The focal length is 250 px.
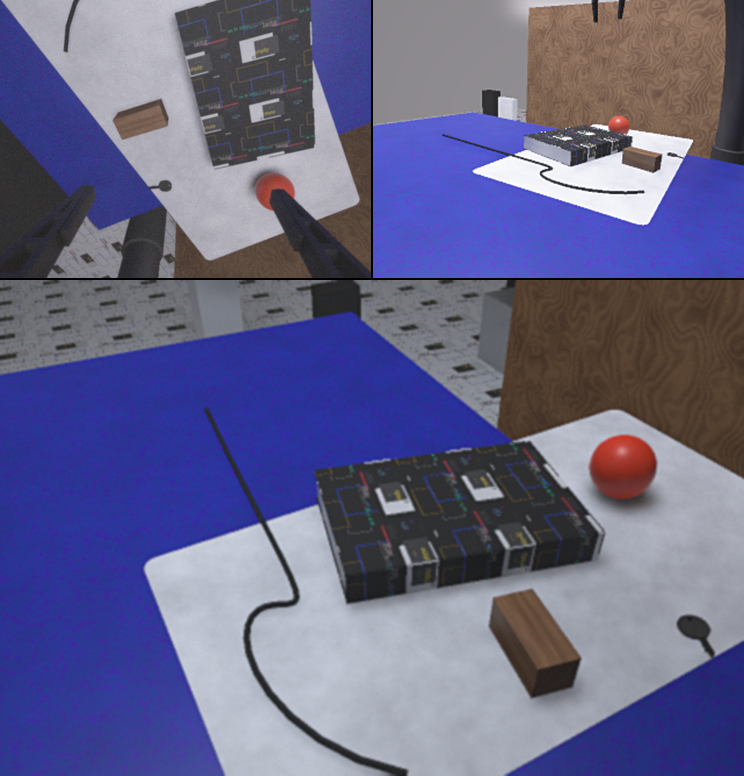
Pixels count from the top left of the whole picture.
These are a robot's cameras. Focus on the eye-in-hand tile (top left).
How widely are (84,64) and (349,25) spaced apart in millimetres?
386

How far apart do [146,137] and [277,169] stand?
24.4 centimetres

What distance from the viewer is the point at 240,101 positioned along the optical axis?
36.1 centimetres

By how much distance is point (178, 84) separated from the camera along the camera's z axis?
385mm

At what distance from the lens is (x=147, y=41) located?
0.356 metres

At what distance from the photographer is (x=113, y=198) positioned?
1.585ft

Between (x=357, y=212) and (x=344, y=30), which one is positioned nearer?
(x=344, y=30)

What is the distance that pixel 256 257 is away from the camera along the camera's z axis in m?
0.699

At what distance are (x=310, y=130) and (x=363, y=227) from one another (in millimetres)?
433

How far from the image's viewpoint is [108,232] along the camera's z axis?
66.79 inches

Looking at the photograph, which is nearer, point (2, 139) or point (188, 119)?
point (188, 119)

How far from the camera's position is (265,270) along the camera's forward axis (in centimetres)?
65.6

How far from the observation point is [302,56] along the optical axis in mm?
333

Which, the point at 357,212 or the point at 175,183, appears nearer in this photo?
the point at 175,183

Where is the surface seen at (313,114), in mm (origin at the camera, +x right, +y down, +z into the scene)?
(192, -36, 371)

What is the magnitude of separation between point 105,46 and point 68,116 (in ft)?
0.438

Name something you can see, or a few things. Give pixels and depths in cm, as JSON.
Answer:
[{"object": "key", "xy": [163, 186], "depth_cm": 46.6}, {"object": "block", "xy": [141, 119], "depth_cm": 37.2}, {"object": "book", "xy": [251, 74], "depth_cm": 34.4}, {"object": "ball", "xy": [270, 183], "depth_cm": 41.2}]

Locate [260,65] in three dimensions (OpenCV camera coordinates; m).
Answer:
(0.103, -0.102, 0.338)
